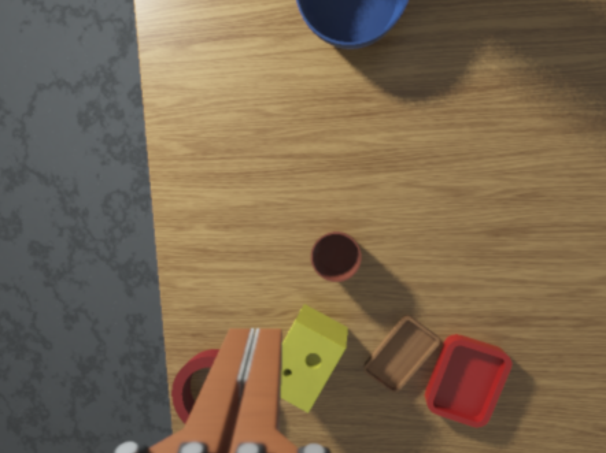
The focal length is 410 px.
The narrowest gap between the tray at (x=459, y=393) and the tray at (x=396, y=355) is 0.7cm.
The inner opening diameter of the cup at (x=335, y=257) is 4.7cm.
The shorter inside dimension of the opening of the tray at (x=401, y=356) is 4.1cm.
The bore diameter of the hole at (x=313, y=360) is 1.6cm.
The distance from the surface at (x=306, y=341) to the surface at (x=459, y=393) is 18.6cm.
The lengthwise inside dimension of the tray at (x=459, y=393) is 7.6cm.
